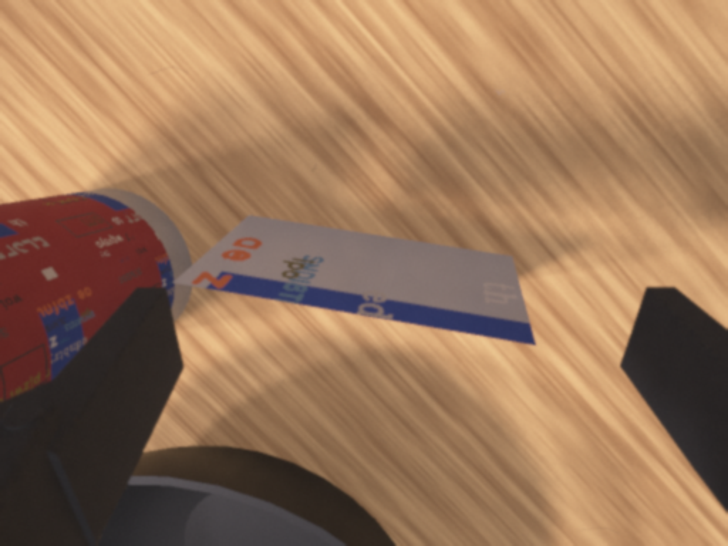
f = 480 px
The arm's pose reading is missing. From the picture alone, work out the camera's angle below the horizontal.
72 deg.
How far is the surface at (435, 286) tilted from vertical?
10 deg.
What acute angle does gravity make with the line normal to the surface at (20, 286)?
90 deg.
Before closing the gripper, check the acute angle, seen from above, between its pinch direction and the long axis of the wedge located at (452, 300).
7 deg.
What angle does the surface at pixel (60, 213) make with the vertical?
0 deg.
